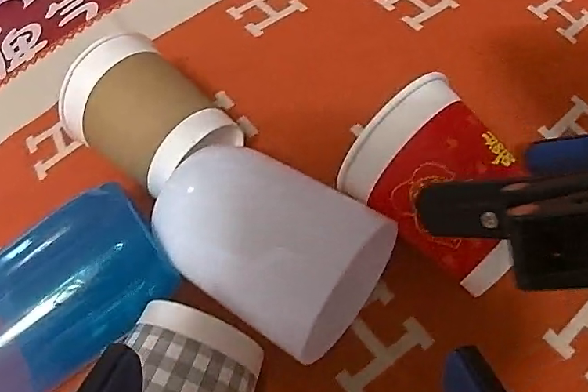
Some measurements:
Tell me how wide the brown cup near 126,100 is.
around 0.055 m
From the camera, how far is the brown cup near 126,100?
around 0.219 m
